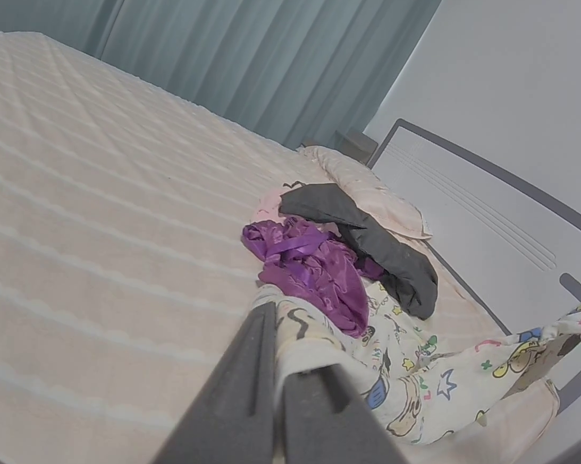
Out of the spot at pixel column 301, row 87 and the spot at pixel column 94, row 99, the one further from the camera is the spot at pixel column 301, row 87.
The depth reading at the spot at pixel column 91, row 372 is 214 millimeters.
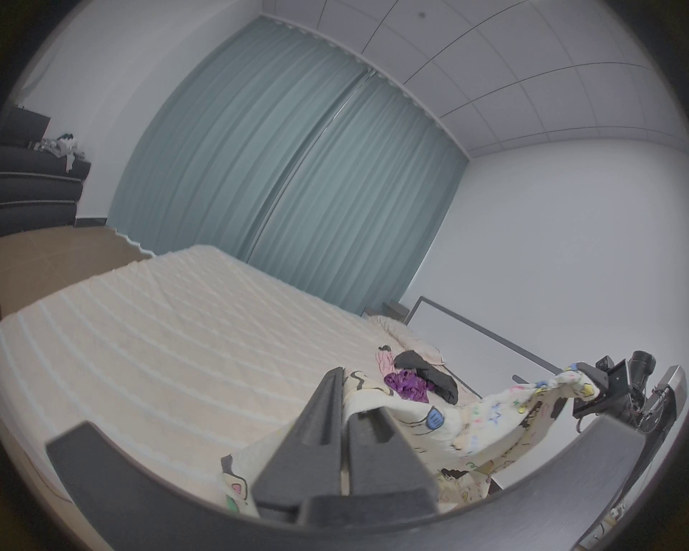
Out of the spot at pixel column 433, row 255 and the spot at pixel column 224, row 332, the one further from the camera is the spot at pixel column 433, row 255.
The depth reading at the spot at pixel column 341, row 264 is 1831 millimeters.
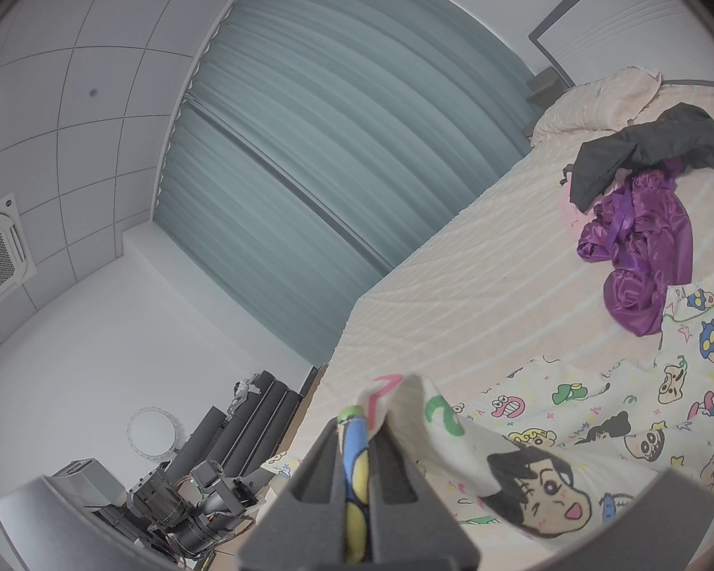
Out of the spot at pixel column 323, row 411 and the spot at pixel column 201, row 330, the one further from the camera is the spot at pixel column 201, row 330.
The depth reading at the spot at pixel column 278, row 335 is 2524 millimeters.
